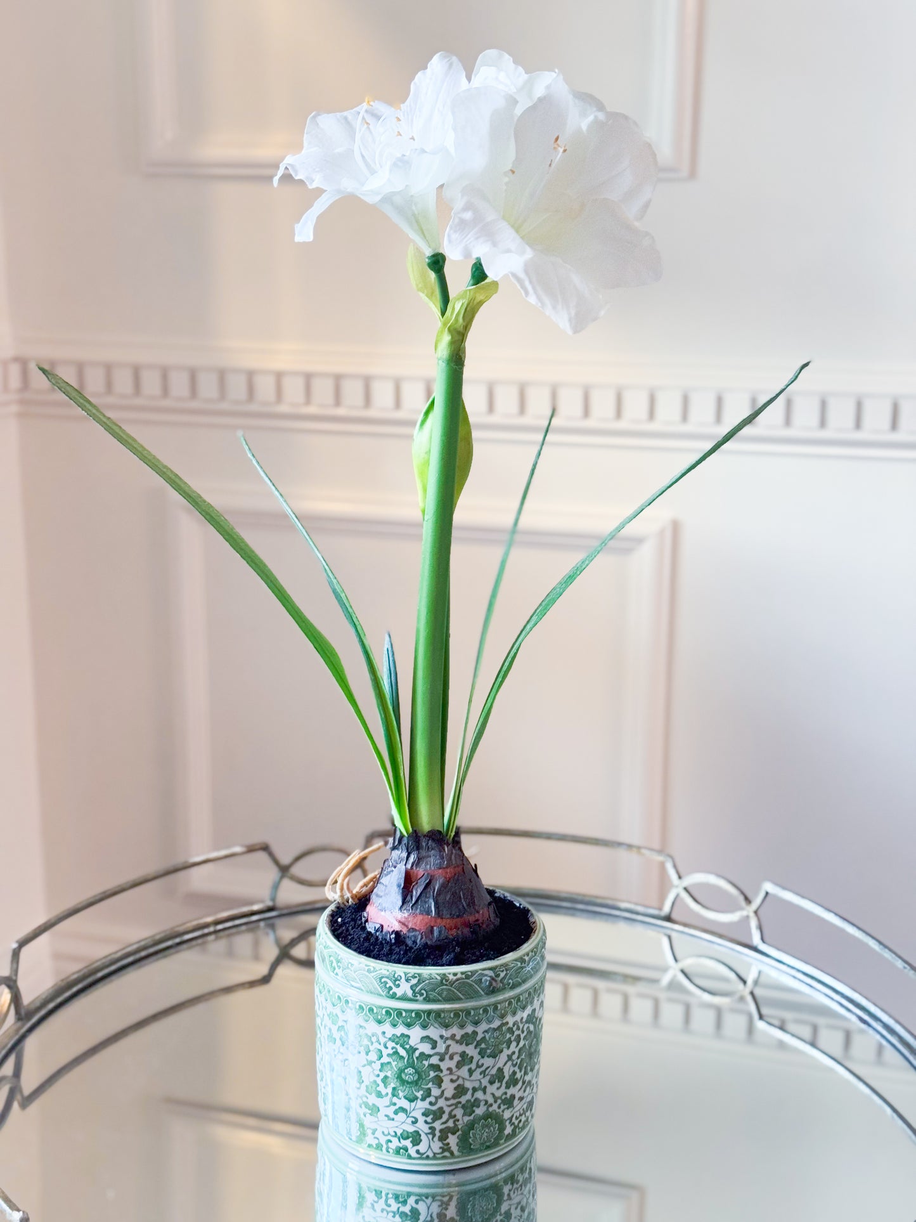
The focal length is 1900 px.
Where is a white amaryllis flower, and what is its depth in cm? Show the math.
Pixel: (549, 192)
Endpoints: (489, 52), (608, 302)
Apparent size = √((608 - 489)² + (302 - 52)²) = 277 px
Real size ≈ 14.9 cm
Distance = focal length × real size / apparent size = 1900 × 14.9 / 277 = 102.2 cm
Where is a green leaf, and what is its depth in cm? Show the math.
Pixel: (236, 545)
Endpoints: (49, 369), (393, 802)
Apparent size = √((393 - 49)² + (802 - 369)²) = 553 px
Real size ≈ 31.9 cm
Distance = focal length × real size / apparent size = 1900 × 31.9 / 553 = 109.6 cm
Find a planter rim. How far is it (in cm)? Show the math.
Pixel: (441, 967)
Endpoints: (336, 950), (539, 942)
Apparent size = √((539 - 336)² + (950 - 942)²) = 203 px
Real size ≈ 11.5 cm
Distance = focal length × real size / apparent size = 1900 × 11.5 / 203 = 107.6 cm
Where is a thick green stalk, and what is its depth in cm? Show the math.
Pixel: (433, 600)
Endpoints: (423, 827), (449, 354)
Apparent size = √((449 - 423)² + (827 - 354)²) = 474 px
Real size ≈ 27.5 cm
Distance = focal length × real size / apparent size = 1900 × 27.5 / 474 = 110.2 cm
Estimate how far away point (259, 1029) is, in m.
1.383
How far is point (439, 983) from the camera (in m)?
1.067
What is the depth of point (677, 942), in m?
1.512
